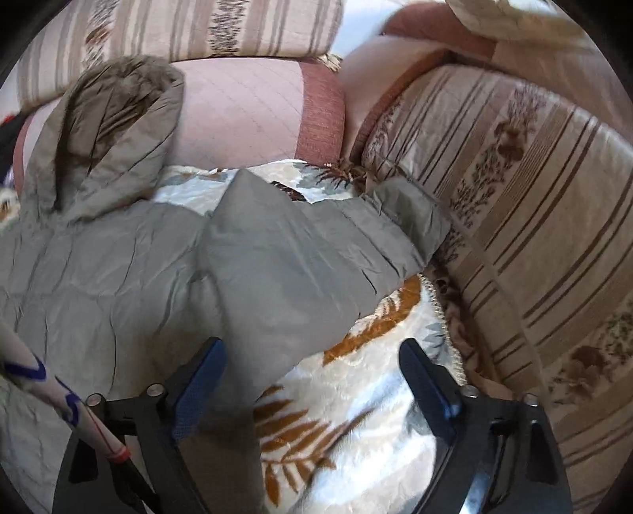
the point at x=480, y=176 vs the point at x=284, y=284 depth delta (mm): 84
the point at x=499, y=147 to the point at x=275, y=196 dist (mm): 282
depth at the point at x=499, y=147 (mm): 207
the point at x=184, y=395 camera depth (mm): 65
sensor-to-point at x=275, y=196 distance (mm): 207
